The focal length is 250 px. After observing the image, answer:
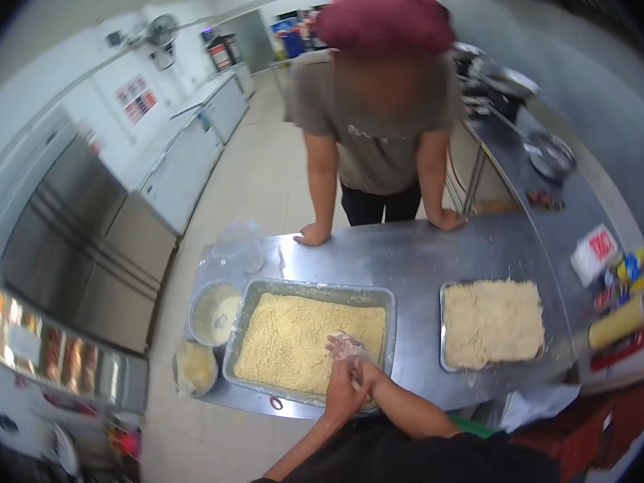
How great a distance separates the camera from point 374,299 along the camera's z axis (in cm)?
67.7

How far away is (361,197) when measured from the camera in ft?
3.82

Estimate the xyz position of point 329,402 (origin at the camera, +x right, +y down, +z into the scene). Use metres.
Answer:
(0.015, 0.337, 0.439)

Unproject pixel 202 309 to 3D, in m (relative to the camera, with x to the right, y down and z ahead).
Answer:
(-0.440, 0.250, 0.805)

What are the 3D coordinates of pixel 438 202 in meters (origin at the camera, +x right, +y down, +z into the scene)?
(0.396, -0.133, 0.768)

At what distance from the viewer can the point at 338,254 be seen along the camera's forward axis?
0.93m

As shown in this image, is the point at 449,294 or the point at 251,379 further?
the point at 449,294

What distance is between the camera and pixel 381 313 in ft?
2.31

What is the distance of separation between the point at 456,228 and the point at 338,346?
0.63m

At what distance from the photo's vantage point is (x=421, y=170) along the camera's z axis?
2.264 feet

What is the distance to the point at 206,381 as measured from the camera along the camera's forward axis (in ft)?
2.10

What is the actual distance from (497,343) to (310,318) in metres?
0.58

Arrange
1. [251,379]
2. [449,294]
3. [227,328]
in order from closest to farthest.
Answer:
1. [251,379]
2. [449,294]
3. [227,328]

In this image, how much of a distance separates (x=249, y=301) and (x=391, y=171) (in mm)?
621

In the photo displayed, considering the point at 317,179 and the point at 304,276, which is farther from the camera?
the point at 304,276

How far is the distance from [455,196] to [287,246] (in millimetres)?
1477

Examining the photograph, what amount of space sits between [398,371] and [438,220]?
541 millimetres

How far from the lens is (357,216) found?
1260 mm

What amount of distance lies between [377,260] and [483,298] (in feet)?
1.30

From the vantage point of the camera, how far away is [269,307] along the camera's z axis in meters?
0.77

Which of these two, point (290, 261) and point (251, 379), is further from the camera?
point (290, 261)

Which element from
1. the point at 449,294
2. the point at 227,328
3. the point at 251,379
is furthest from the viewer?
the point at 227,328

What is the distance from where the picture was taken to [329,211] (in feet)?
2.81
